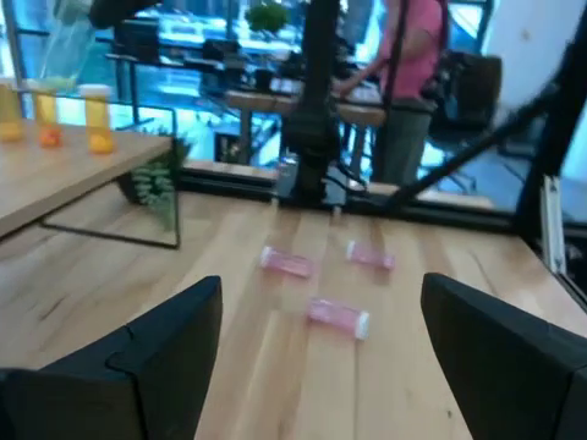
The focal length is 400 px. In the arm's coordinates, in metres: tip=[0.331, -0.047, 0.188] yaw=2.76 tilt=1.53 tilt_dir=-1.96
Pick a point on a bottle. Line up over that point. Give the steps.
Bottle: at (94, 92)
Where the gripper would land: below the image
Offset right in the image ≈ -0.187 m
Offset up in the image ≈ 0.279 m
Image right, in the arm's axes = (cos(yaw), sin(yaw)) = (cos(2.76), sin(2.76)) = (-0.928, 0.372)
Image up, in the arm's axes = (-sin(yaw), cos(yaw)) = (-0.372, -0.928)
Move = offset right × image right + offset up × image up = -0.187 × (-0.928, 0.372) + 0.279 × (-0.372, -0.928) = (0.070, -0.328) m
New position = tip + move = (0.331, -0.047) + (0.070, -0.328) = (0.401, -0.375) m
Distance to move = √(0.070² + (-0.328)²) = 0.335 m
Lined up to begin with (within 0.02 m)? 0.335 ≥ 0.02, so no
